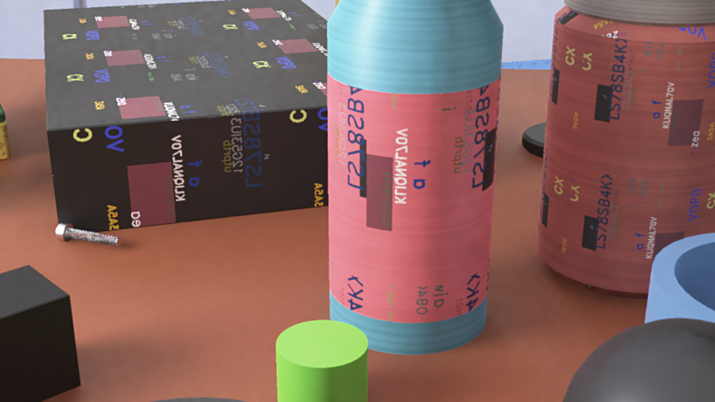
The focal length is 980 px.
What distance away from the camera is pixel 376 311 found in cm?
39.6

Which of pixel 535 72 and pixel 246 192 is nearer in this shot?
pixel 246 192

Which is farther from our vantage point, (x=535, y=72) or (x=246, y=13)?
(x=535, y=72)

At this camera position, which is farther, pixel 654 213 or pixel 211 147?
pixel 211 147

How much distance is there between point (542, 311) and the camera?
43.4 cm

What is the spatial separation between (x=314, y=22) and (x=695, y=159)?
1.193 ft

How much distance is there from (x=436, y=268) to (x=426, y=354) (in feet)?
0.128

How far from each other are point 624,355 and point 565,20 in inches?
7.68

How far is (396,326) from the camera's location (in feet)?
1.298

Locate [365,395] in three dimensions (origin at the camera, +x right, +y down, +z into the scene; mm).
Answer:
(3, 72, 361)

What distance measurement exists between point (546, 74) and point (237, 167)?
1.212 feet

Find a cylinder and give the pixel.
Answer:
(322, 363)

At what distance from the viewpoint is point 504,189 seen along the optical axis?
56.9cm

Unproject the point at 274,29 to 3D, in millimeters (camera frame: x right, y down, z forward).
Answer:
(-59, -121, 691)

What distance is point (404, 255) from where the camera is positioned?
0.383 m

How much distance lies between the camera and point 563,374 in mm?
387

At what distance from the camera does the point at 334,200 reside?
0.396 m

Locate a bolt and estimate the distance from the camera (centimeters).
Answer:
(71, 233), 49.6 centimeters

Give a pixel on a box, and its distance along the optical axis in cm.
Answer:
(185, 111), 51.2 cm

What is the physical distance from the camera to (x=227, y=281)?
46.0cm
